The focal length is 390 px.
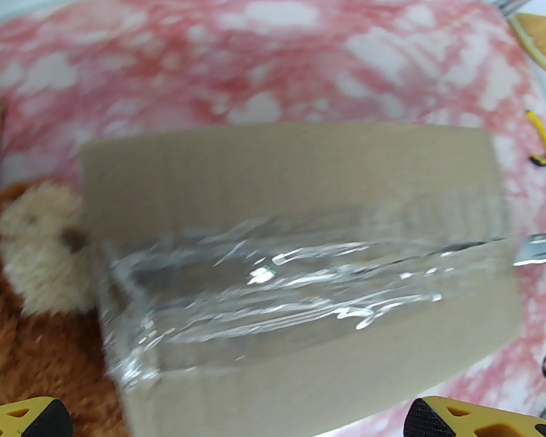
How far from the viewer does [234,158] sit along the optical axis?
0.15 m

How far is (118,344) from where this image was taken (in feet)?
0.42

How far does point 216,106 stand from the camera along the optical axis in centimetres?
32.9

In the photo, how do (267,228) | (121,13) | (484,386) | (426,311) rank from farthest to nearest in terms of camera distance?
(484,386)
(121,13)
(426,311)
(267,228)

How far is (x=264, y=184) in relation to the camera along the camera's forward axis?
156 millimetres

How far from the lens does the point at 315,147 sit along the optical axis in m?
0.17

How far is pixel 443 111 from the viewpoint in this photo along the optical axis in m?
0.44

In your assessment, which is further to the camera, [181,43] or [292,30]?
[292,30]

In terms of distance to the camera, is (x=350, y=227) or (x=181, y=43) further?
(x=181, y=43)

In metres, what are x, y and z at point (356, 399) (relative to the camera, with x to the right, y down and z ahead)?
(0.039, 0.080, 0.158)

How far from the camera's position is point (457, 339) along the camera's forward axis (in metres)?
0.18

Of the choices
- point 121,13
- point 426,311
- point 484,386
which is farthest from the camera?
point 484,386

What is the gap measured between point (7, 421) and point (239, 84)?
1.069 ft

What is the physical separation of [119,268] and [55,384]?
99 mm

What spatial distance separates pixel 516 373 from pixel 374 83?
1.412 feet

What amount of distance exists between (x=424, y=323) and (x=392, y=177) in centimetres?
7.2

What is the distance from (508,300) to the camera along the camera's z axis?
20.4 cm

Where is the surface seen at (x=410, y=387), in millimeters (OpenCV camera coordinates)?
(69, 81, 169)

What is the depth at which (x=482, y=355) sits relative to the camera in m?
0.19

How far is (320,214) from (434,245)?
0.218ft

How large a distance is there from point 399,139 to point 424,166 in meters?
0.02

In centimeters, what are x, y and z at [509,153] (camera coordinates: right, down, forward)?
(34.7, -9.6, 48.1)

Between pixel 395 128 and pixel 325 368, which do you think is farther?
pixel 395 128
